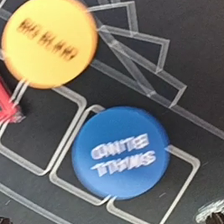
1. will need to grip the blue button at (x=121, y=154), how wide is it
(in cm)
5.1
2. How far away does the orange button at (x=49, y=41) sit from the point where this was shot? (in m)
0.149
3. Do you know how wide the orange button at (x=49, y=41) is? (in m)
0.054
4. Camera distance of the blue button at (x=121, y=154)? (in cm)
14.8
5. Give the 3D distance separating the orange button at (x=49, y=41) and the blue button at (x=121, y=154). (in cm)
7.0
